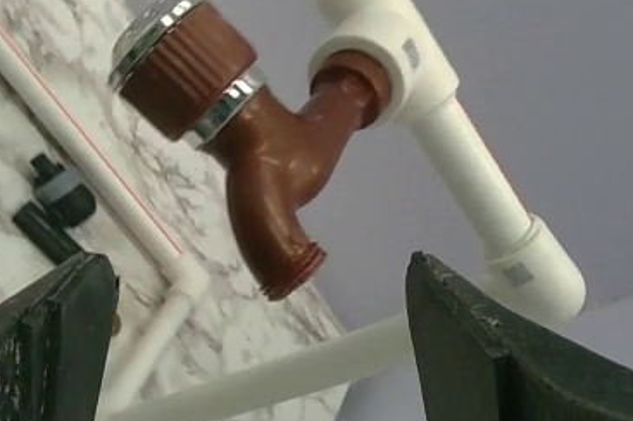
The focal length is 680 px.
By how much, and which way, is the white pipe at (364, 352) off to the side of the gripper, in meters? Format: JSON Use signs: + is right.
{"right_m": 0.050}
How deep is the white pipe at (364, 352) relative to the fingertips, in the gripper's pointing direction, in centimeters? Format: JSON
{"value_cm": 8.1}
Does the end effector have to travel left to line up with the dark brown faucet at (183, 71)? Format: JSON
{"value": true}
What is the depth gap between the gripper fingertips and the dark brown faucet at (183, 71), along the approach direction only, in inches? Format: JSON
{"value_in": 2.2}
